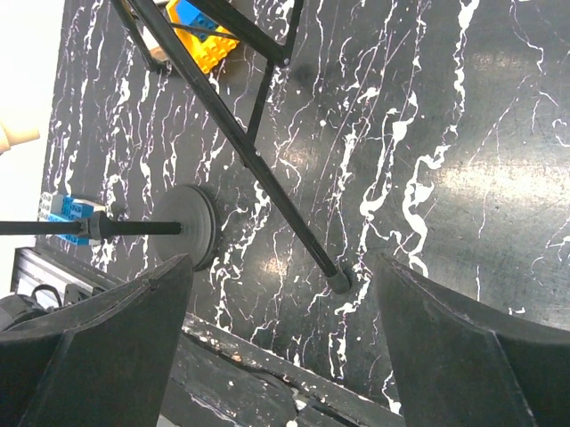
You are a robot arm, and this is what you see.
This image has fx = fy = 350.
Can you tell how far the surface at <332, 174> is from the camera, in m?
0.355 metres
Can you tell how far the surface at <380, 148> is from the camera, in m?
0.329 metres
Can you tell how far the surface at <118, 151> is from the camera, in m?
0.553 metres
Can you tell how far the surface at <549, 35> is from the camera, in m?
0.263 metres
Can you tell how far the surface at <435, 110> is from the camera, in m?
0.304 metres
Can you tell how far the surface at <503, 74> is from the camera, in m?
0.278 metres
